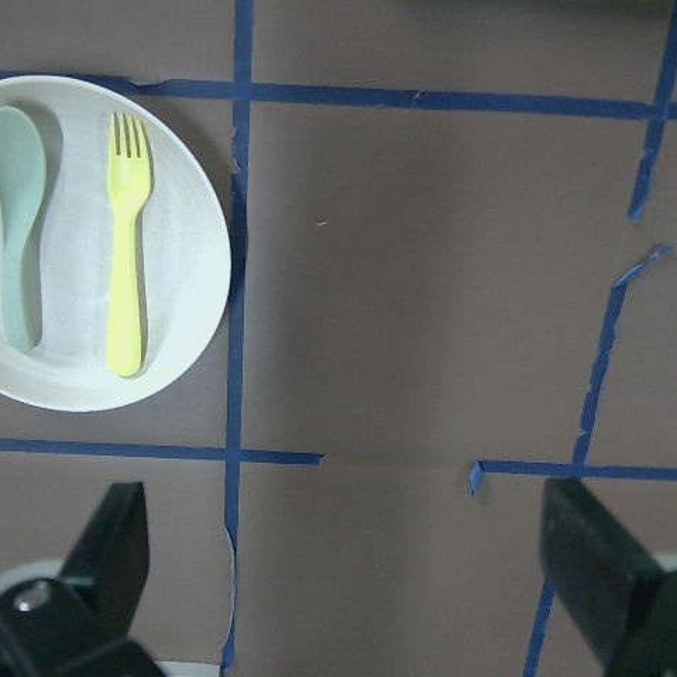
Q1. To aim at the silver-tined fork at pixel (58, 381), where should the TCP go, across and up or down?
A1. I can't spot any silver-tined fork.

Q2. Point to the pale-yellow fork.
A2. (126, 261)

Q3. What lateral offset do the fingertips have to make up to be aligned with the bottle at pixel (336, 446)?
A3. No bottle in view, so I can't say.

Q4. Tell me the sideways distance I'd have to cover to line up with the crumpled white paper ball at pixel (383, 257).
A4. This image doesn't seem to have a crumpled white paper ball in it.

